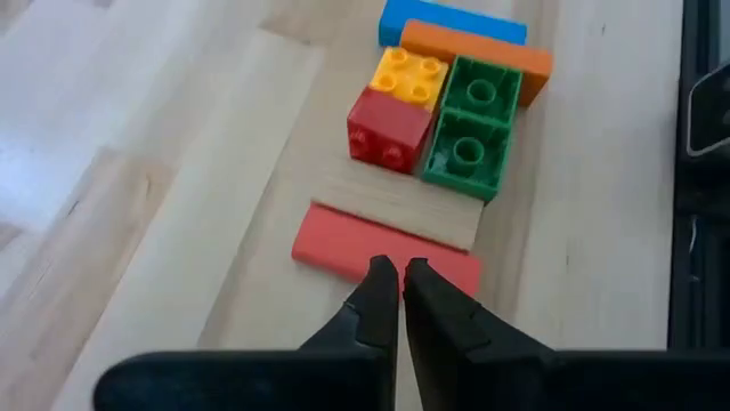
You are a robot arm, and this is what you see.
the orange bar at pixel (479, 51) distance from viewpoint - 175 mm.
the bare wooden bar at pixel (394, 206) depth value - 159 mm.
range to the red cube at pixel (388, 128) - 151 mm.
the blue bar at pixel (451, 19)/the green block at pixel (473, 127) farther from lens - The blue bar.
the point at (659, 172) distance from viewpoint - 179 mm.
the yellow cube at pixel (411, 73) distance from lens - 174 mm.
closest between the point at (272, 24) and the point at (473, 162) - The point at (473, 162).
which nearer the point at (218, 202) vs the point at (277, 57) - The point at (218, 202).
